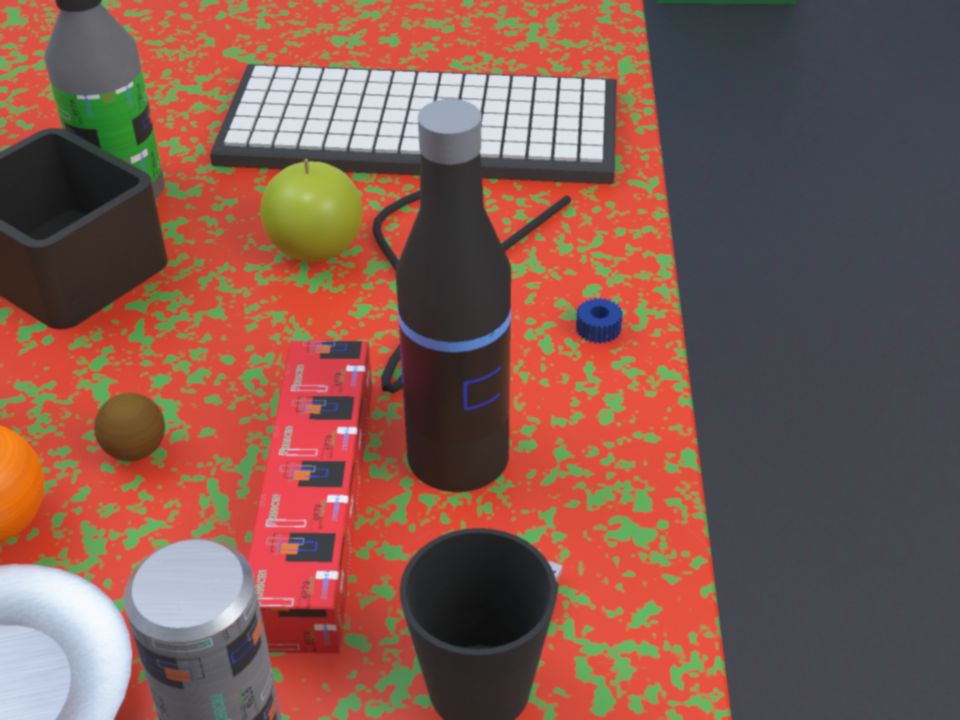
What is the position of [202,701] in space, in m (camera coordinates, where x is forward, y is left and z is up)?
(0.557, 0.116, -0.143)

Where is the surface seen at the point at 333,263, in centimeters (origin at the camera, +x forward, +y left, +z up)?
(91.4, 10.1, 6.6)

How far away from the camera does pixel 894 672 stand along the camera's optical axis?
5.041ft

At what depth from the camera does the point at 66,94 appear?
89.5cm

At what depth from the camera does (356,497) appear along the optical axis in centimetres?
74.4

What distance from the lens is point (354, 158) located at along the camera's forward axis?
984mm

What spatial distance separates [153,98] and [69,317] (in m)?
0.280

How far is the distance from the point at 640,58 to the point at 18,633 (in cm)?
69.0

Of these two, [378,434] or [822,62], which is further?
[822,62]

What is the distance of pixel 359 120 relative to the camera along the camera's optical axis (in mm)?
1016

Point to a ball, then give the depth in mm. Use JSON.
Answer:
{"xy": [129, 427], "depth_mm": 752}

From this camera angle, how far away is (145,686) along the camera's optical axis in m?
0.665

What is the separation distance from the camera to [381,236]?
0.926m

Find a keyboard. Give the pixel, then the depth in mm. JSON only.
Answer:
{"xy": [385, 121], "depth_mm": 1014}

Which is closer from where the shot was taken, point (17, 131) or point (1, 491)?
point (1, 491)

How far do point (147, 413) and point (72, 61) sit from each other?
0.270 meters

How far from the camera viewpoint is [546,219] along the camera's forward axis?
0.944 meters

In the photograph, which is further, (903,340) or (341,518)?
(903,340)

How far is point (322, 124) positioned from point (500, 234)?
17.8 centimetres
